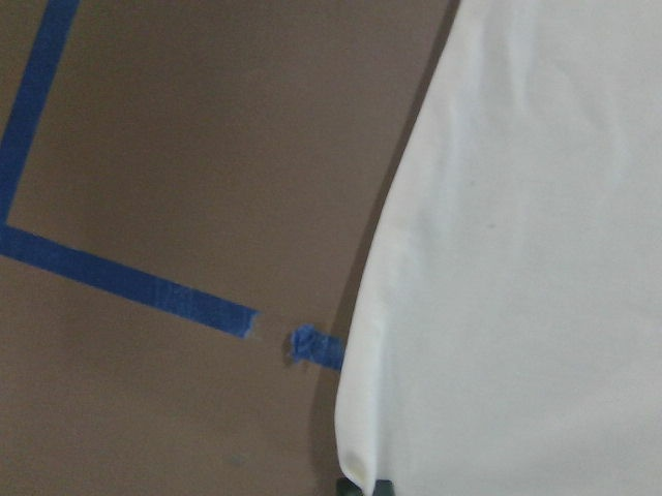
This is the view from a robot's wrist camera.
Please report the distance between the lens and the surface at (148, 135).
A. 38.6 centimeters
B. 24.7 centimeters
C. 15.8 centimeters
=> C. 15.8 centimeters
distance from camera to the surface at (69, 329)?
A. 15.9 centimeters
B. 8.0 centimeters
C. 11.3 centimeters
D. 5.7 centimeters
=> A. 15.9 centimeters
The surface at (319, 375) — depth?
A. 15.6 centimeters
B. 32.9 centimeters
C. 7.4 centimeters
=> A. 15.6 centimeters
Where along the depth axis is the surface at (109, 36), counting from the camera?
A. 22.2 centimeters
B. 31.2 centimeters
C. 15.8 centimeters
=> C. 15.8 centimeters
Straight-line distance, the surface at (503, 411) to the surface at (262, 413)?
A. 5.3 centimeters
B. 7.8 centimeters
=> B. 7.8 centimeters
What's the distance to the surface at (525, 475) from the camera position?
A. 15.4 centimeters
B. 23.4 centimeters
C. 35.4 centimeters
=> A. 15.4 centimeters
